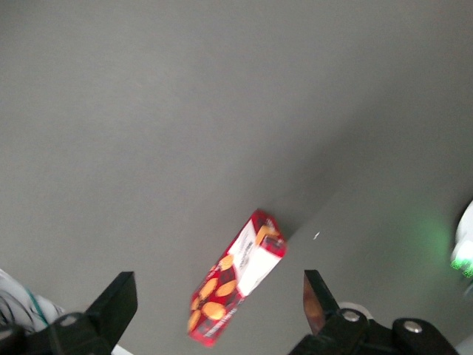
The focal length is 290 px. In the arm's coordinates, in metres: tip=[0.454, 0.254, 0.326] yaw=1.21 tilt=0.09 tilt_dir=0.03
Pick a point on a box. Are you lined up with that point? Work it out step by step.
Box: at (236, 277)
Going straight down, the gripper lands at: (223, 165)
Offset right in the picture: about 0.018 m
Offset up in the picture: about -0.162 m
Picture right, in the arm's axes = (cos(yaw), sin(yaw)) = (cos(1.21), sin(1.21)) = (0.353, 0.936)
Picture up, in the arm's axes = (-sin(yaw), cos(yaw)) = (-0.936, 0.353)
Move = offset right * picture right + offset up * picture up = 0.018 * (0.353, 0.936) + (-0.162) * (-0.936, 0.353) = (0.158, -0.040) m
Goal = tip + move = (0.454, 0.254) + (0.158, -0.040) = (0.612, 0.214) m
Distance to move = sqrt(0.158^2 + (-0.040)^2) = 0.163 m
Lined up (within 0.02 m)? 0.163 >= 0.02, so no
